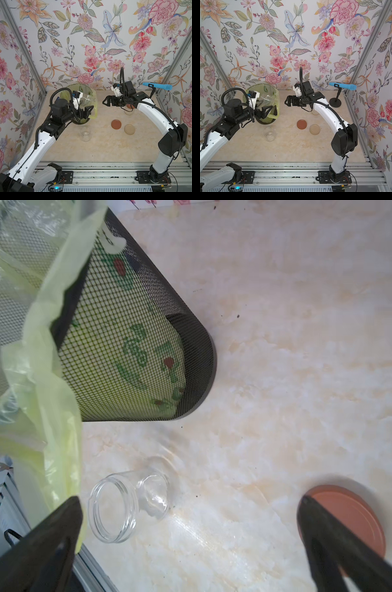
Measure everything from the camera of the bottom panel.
### Give the lateral move that would center the gripper on the reddish-brown lid near 357,512. (Unit: cm)
right by 18.1 centimeters

### The reddish-brown lid near 357,512 — how far ahead of the fingertips along the approach axis, in cm?
9.5 centimeters

